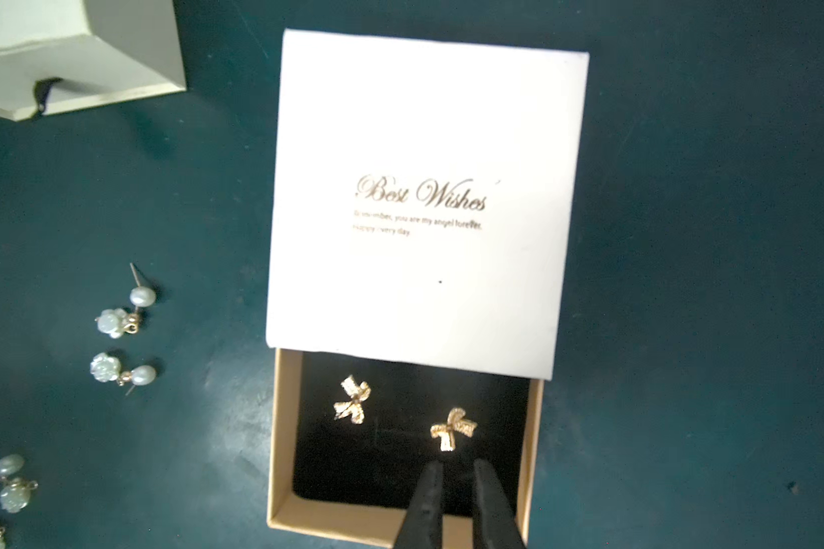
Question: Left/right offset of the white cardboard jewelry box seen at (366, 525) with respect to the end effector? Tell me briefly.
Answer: Around 2.9 centimetres left.

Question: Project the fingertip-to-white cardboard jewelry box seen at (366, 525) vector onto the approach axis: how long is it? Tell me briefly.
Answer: Looks like 1.2 centimetres.

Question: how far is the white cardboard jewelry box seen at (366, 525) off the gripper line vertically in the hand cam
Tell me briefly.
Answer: I'd say 3.7 centimetres down.

